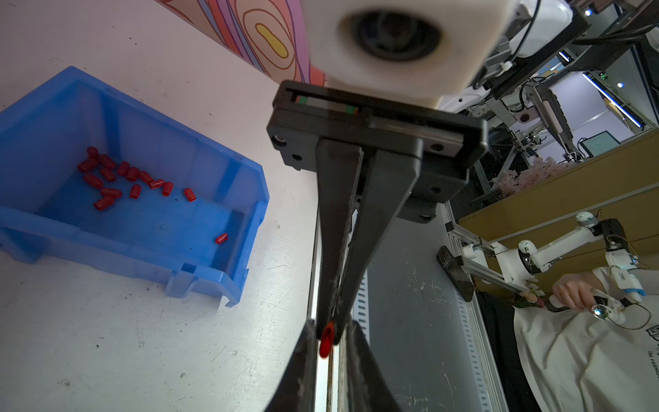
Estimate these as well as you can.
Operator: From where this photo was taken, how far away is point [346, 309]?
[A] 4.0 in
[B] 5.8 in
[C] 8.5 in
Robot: A
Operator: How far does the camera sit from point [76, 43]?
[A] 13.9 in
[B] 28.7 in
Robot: A
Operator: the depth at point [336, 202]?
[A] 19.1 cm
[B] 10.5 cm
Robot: B
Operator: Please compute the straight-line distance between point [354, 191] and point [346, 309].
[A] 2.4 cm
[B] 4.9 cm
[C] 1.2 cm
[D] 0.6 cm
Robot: B
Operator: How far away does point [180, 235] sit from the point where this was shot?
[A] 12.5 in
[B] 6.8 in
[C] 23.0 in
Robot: A
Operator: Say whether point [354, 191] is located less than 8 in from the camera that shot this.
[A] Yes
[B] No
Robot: A
